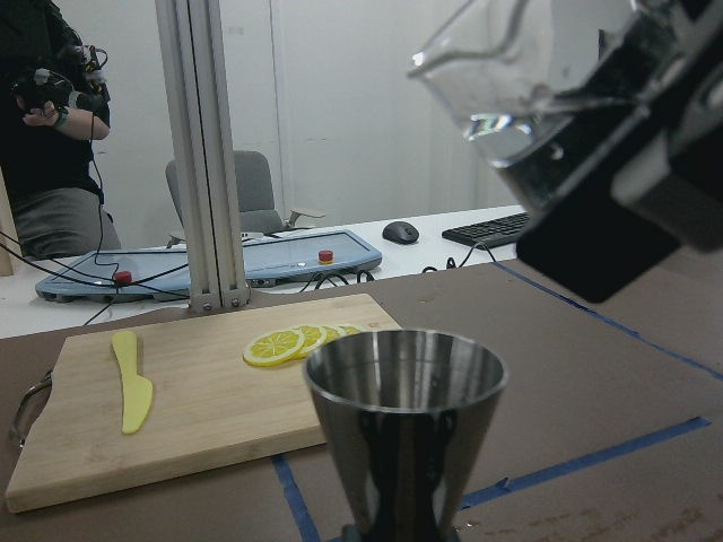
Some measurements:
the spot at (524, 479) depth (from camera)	36 centimetres
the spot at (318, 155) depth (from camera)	262 centimetres
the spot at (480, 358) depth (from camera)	13 centimetres
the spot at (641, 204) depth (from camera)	8 centimetres
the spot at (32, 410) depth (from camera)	44 centimetres
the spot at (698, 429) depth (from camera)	41 centimetres
